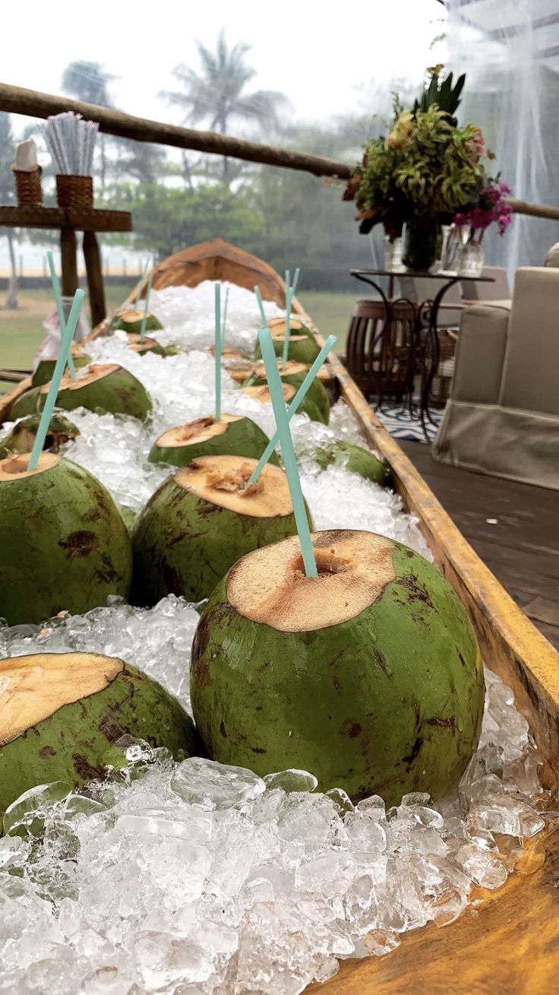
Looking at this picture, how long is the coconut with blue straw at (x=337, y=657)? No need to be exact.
306 mm
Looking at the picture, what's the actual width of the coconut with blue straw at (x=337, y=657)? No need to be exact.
179 mm
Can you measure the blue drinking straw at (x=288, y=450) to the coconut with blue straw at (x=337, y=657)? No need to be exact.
132 mm
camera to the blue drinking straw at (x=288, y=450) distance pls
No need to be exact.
675 mm
